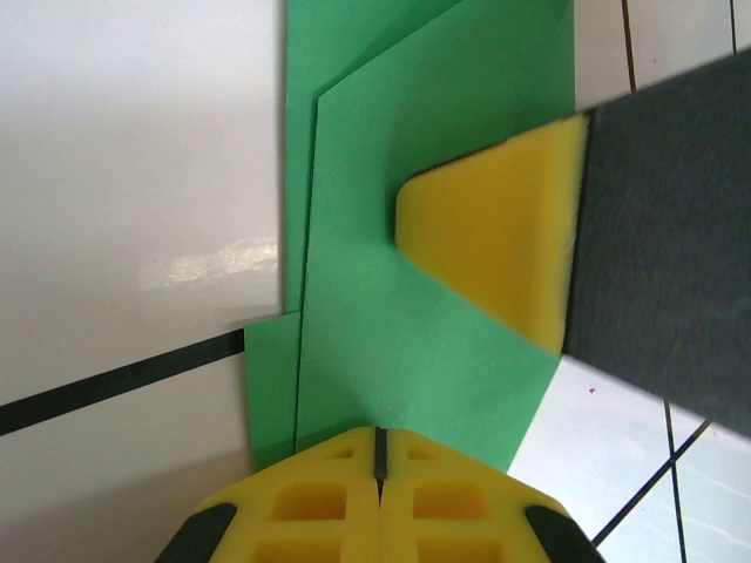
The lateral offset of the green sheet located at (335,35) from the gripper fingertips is 9 millimetres left.
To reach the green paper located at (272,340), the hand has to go left.
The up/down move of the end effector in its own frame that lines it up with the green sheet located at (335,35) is 76 millimetres up.
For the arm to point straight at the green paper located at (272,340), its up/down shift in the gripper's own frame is 26 millimetres up.
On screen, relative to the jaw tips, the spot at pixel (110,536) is lower.
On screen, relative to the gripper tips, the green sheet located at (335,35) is higher.
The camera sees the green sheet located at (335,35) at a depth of 89 millimetres.
